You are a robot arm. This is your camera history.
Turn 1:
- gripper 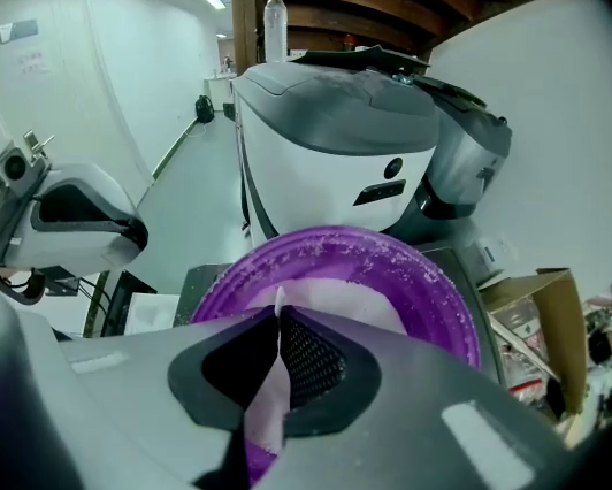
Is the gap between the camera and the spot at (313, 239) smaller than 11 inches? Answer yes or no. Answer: Yes
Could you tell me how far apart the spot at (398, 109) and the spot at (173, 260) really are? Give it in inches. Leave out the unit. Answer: 61
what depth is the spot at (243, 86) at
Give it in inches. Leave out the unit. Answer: 12
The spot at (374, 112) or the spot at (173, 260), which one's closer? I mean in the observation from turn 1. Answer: spot at (374, 112)
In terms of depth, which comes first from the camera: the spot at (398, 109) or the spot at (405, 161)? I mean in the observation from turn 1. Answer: spot at (398, 109)
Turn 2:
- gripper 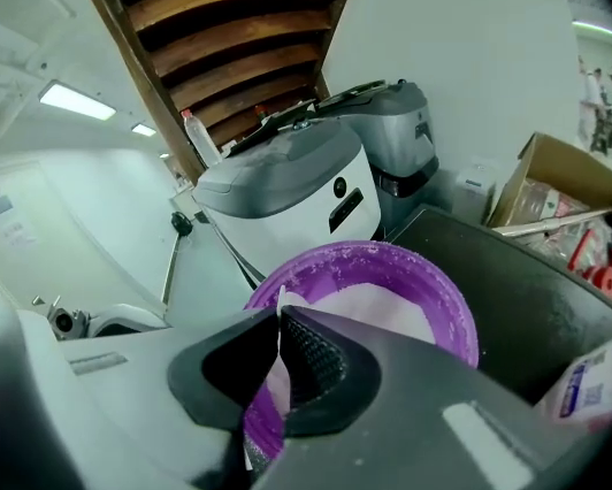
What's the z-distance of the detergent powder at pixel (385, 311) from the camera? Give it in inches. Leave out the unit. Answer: 7
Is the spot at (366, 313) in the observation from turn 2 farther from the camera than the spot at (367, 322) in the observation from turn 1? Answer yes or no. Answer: Yes
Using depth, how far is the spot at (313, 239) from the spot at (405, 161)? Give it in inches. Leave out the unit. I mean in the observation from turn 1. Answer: 14
